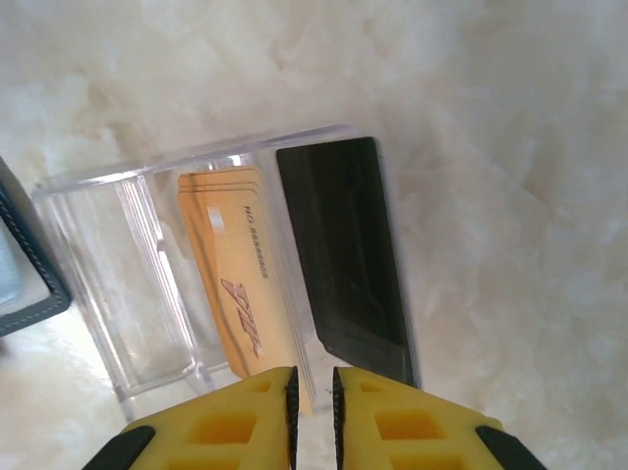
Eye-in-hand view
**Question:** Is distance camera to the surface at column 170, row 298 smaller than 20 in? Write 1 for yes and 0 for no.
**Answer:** 1

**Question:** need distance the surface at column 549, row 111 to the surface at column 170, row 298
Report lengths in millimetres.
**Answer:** It comes to 221 mm.

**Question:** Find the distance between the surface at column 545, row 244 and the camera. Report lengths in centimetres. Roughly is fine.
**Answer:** Maybe 23 cm.

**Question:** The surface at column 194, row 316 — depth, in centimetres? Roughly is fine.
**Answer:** Close to 18 cm.

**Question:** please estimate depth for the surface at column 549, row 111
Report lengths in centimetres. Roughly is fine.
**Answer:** Estimated at 21 cm.

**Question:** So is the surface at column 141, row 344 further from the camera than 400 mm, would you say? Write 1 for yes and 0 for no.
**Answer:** 0

